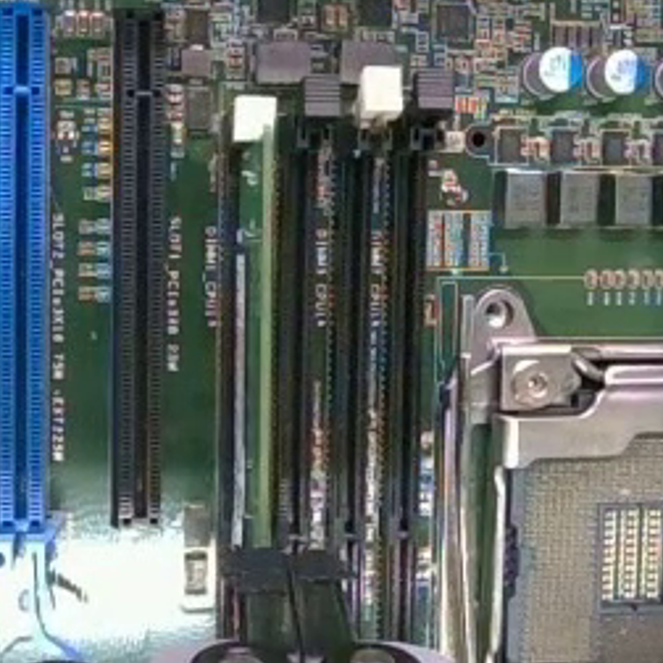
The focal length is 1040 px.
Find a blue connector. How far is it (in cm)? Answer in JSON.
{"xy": [19, 19], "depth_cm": 17.6}
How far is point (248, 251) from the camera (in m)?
0.189
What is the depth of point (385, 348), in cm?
19.2
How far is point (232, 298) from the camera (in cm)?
18.9
